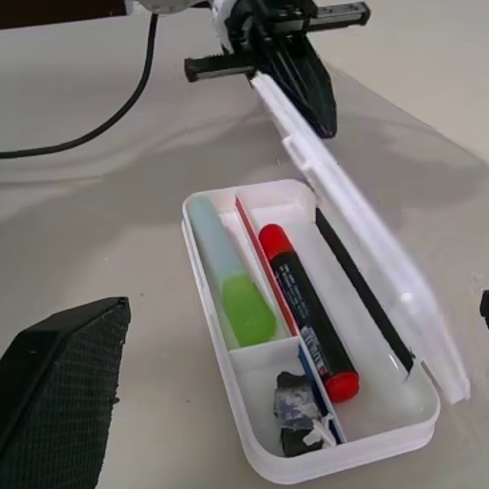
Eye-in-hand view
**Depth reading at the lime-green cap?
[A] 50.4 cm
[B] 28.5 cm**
B

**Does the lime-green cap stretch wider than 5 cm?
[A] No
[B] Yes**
A

